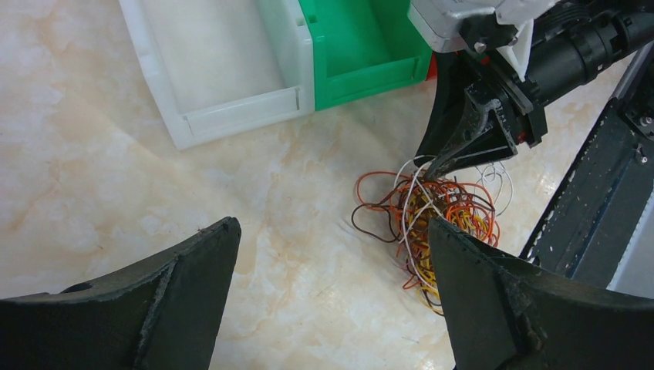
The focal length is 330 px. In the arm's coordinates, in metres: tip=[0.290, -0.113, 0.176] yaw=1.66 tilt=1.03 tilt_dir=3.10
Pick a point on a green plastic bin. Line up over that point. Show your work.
Green plastic bin: at (371, 48)
Going straight down, the gripper lands at: (294, 230)
Error right in the picture ≈ 0.076 m
Error up in the picture ≈ 0.191 m
Picture right, in the arm's axes = (cos(yaw), sin(yaw)) = (cos(1.66), sin(1.66)) = (-0.089, 0.996)
Picture up, in the arm's axes = (-sin(yaw), cos(yaw)) = (-0.996, -0.089)
Move = error right * picture right + error up * picture up = 0.076 * (-0.089, 0.996) + 0.191 * (-0.996, -0.089) = (-0.197, 0.059) m
Target = tip + move = (0.290, -0.113) + (-0.197, 0.059) = (0.093, -0.054) m
Length of the move = sqrt((-0.197)^2 + 0.059^2) = 0.206 m
Lined up before the move (within 0.02 m)? 0.206 >= 0.02, so no
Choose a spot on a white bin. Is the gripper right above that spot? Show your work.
White bin: at (225, 49)
Going straight down, the gripper lands at: (294, 230)
Error right in the picture ≈ -0.070 m
Error up in the picture ≈ 0.166 m
Picture right, in the arm's axes = (cos(yaw), sin(yaw)) = (cos(1.66), sin(1.66)) = (-0.089, 0.996)
Picture up, in the arm's axes = (-sin(yaw), cos(yaw)) = (-0.996, -0.089)
Move = error right * picture right + error up * picture up = -0.070 * (-0.089, 0.996) + 0.166 * (-0.996, -0.089) = (-0.159, -0.084) m
Target = tip + move = (0.290, -0.113) + (-0.159, -0.084) = (0.131, -0.197) m
Length of the move = sqrt((-0.159)^2 + (-0.084)^2) = 0.180 m
Lined up (within 0.02 m)? 0.180 >= 0.02, so no
